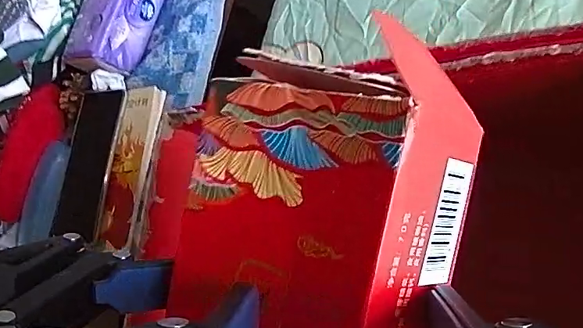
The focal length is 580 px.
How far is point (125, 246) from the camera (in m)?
0.522
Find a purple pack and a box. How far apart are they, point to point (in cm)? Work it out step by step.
Purple pack: pixel (111, 32), depth ≈ 59.2 cm
Box: pixel (328, 187), depth ≈ 12.6 cm
Difference in the image plane ≈ 28.7 cm
Depth difference = 59.2 − 12.6 = 46.6 cm
Straight-line distance = √(difference in the image plane² + depth difference²) = √(28.7² + 46.6²) = 54.7 cm
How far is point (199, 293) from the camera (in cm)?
14.6
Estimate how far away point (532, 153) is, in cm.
30.7
